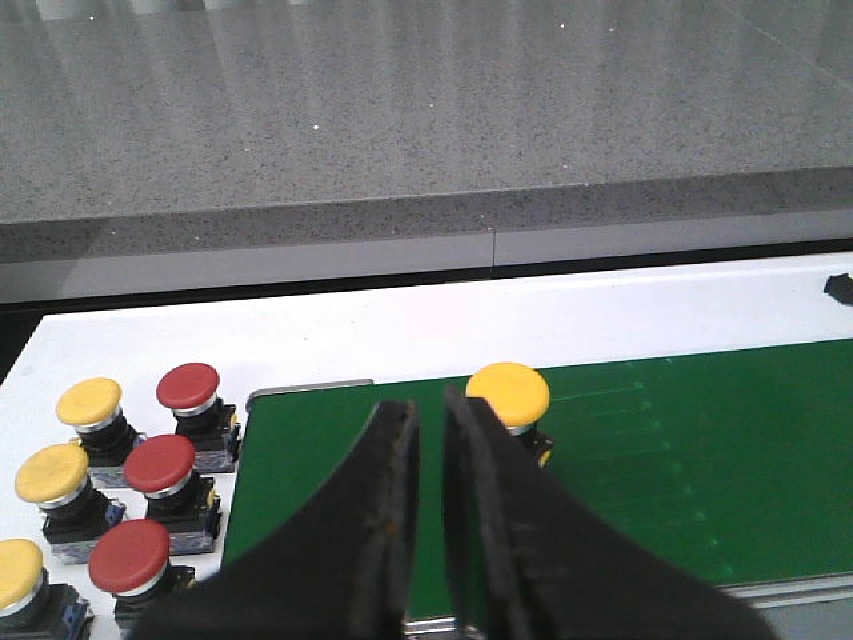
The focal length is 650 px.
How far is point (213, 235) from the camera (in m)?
0.562
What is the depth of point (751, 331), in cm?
53.4
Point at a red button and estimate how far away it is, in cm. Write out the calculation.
Pixel: (191, 383)
Endpoints: (157, 386), (217, 386)
Size in the image = 217 - 157 = 60 px
Physical size ≈ 3.8 cm
Distance from the camera = focal length · physical size / size in the image = 650 · 3.8 / 60 = 41.2 cm
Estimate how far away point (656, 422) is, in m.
0.377
